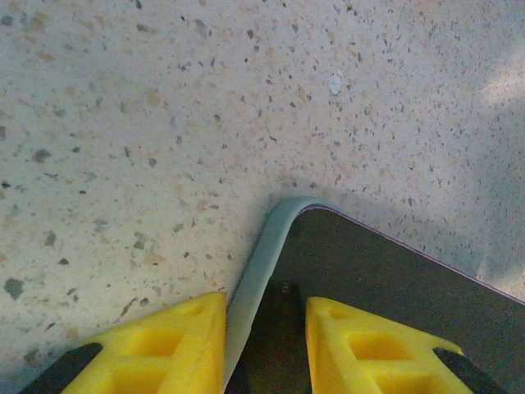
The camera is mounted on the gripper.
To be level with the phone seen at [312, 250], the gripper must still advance 1.7 cm.
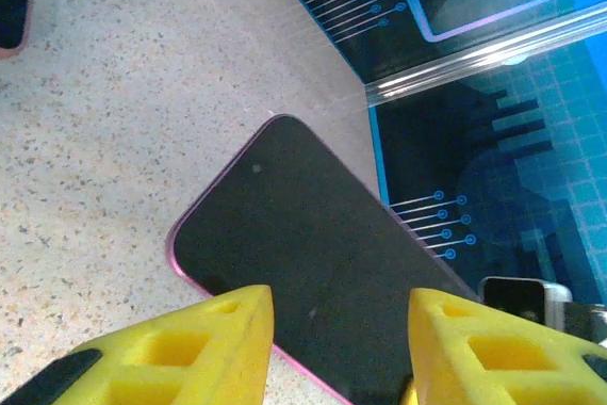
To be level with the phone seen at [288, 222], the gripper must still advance 5.0 cm.
